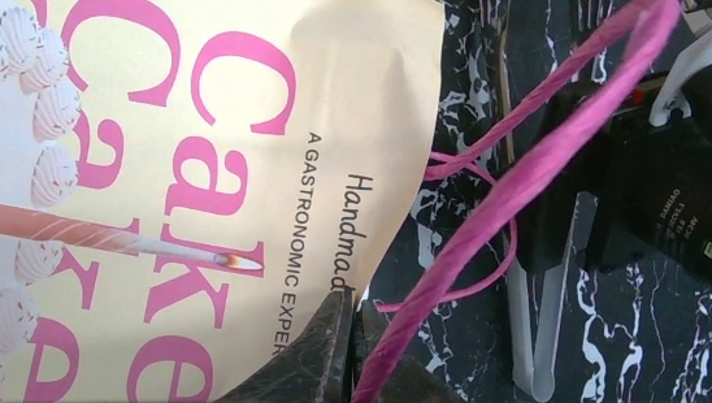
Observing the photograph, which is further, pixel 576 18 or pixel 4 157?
pixel 576 18

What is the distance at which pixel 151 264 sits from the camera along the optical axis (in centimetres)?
14.7

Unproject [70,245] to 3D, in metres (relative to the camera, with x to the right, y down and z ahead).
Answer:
(-0.072, 0.011, 0.140)

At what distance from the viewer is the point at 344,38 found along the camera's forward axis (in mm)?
162

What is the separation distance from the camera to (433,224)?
34.3 centimetres

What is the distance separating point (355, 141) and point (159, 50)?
57mm

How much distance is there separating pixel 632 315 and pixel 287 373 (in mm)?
398

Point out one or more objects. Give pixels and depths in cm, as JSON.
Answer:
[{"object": "cream paper bag", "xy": [142, 82], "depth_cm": 14.8}]

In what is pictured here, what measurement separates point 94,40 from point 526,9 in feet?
0.994

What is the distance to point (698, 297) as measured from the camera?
0.451m

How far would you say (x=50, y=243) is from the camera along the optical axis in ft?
0.454

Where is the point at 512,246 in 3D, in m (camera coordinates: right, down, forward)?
(0.091, 0.026, 0.326)

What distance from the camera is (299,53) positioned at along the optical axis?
16.0cm

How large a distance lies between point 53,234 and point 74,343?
2.8 cm

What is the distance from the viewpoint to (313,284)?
153 mm

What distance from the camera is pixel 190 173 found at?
15.1 centimetres

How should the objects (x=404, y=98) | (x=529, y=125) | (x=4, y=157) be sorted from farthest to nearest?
(x=529, y=125) > (x=404, y=98) > (x=4, y=157)

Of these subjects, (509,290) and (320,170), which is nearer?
(320,170)
